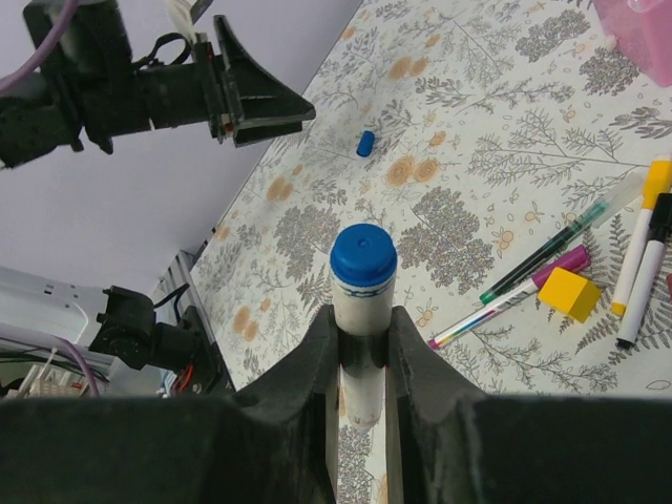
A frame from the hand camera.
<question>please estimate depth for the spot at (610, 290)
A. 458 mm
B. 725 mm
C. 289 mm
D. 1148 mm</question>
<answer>C</answer>
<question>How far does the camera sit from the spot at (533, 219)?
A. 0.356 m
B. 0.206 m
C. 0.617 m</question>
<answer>A</answer>
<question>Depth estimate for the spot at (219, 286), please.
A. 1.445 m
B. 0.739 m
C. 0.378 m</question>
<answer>B</answer>
